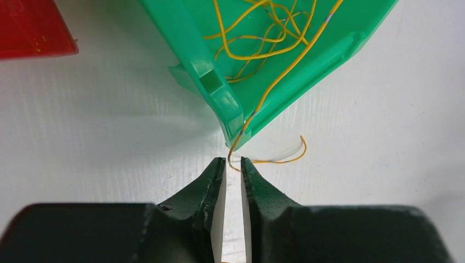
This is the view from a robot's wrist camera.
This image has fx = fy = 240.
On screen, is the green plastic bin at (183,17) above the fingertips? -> Yes
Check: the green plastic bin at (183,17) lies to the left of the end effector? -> Yes
